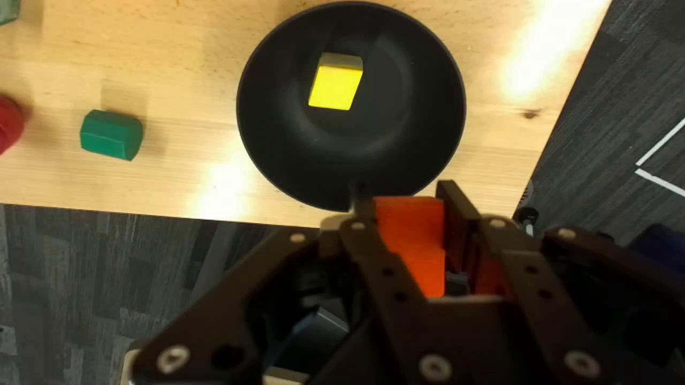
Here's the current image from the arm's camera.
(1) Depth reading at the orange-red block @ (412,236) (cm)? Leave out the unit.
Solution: 14.7
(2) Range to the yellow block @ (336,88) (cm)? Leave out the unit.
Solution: 30.1
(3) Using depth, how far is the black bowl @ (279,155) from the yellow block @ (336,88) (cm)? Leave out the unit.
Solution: 7.8
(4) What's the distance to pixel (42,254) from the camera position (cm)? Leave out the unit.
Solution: 173.6
